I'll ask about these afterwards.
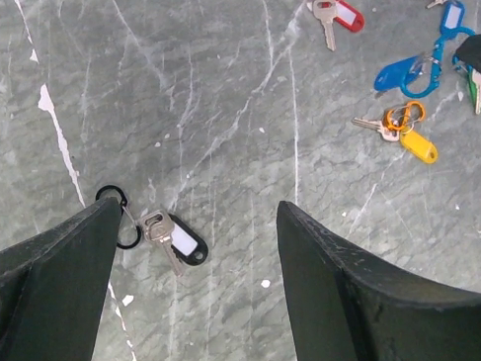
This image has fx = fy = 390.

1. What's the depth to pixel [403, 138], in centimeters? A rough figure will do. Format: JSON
{"value_cm": 39}
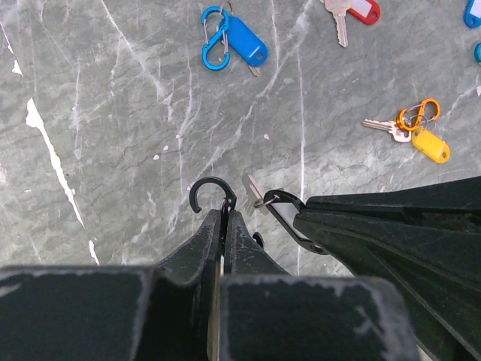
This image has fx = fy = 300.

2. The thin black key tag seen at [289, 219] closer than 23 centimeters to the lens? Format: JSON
{"value": true}
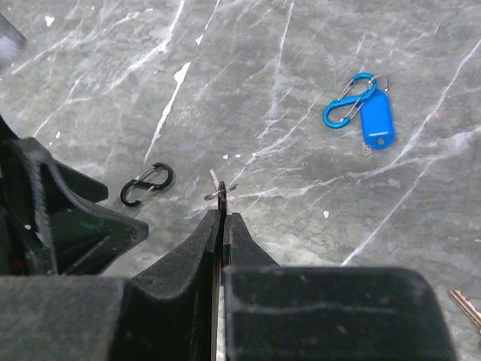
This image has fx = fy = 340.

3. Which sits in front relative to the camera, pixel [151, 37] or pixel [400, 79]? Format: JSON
{"value": "pixel [400, 79]"}
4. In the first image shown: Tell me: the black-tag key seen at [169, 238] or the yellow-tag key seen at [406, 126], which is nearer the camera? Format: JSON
{"value": "black-tag key"}
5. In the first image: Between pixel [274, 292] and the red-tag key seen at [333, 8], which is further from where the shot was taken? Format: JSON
{"value": "red-tag key seen at [333, 8]"}
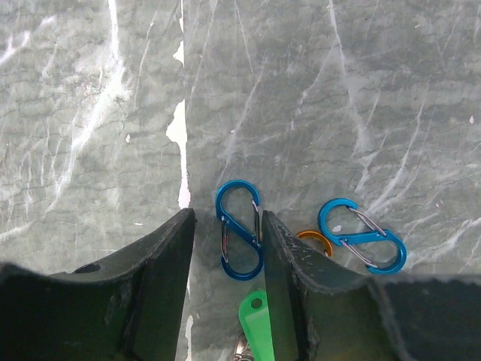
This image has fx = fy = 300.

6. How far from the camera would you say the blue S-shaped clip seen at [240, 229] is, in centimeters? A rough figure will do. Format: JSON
{"value_cm": 15}
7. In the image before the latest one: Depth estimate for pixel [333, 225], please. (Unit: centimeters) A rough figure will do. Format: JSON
{"value_cm": 26}
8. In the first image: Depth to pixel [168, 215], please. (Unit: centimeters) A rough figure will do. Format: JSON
{"value_cm": 30}
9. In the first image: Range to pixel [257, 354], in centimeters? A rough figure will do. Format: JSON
{"value_cm": 32}
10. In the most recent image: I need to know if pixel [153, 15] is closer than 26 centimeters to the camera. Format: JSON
{"value": true}
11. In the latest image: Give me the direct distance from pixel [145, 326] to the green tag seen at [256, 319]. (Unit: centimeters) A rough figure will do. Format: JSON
{"value_cm": 9}
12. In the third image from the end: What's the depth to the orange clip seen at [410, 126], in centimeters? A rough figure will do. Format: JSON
{"value_cm": 28}
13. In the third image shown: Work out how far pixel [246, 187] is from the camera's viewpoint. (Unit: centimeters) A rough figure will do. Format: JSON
{"value_cm": 28}
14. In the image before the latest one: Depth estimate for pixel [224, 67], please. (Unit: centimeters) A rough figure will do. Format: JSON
{"value_cm": 30}
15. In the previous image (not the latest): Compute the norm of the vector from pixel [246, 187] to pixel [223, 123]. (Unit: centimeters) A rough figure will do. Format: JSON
{"value_cm": 6}
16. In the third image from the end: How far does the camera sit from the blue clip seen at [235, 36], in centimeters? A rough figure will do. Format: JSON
{"value_cm": 24}
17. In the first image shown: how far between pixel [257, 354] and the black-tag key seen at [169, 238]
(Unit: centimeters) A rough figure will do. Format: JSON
{"value_cm": 12}
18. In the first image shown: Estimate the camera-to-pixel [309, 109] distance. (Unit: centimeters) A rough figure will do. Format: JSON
{"value_cm": 36}
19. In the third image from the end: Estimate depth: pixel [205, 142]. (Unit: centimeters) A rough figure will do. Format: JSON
{"value_cm": 24}
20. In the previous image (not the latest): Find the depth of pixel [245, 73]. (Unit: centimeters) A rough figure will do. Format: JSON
{"value_cm": 30}
